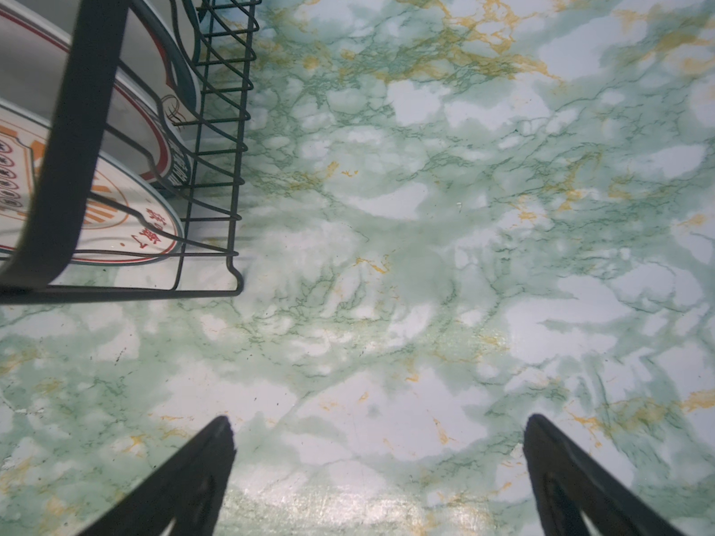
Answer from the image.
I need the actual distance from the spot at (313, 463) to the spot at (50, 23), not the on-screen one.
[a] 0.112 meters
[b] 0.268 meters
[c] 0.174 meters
[b] 0.268 meters
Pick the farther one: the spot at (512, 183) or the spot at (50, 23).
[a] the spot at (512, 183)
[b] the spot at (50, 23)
[a] the spot at (512, 183)
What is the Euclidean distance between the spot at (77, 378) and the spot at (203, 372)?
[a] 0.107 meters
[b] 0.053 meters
[a] 0.107 meters
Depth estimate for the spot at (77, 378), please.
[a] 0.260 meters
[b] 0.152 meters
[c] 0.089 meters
[a] 0.260 meters
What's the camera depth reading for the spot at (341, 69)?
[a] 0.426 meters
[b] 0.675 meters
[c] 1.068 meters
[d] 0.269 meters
[d] 0.269 meters
